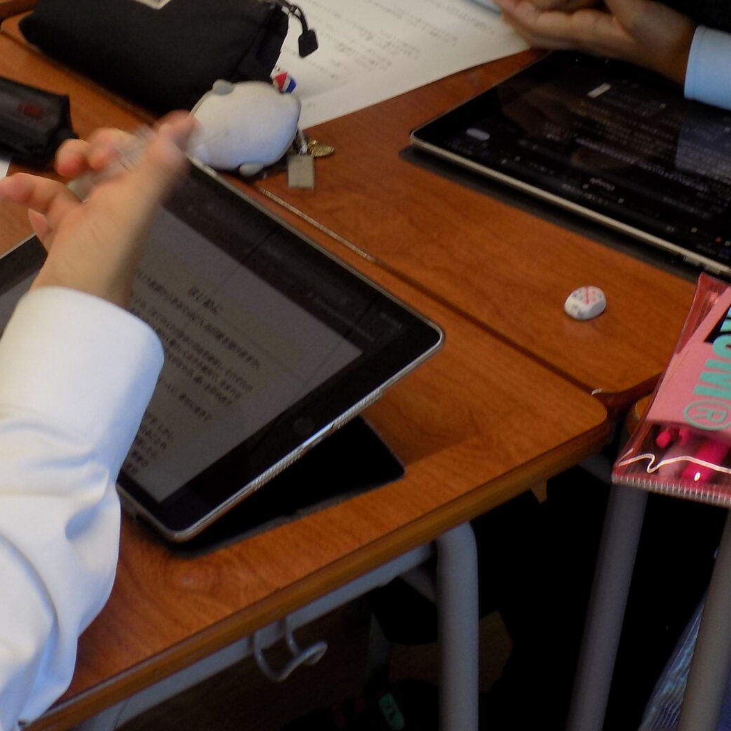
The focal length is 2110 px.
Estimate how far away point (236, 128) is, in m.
1.340
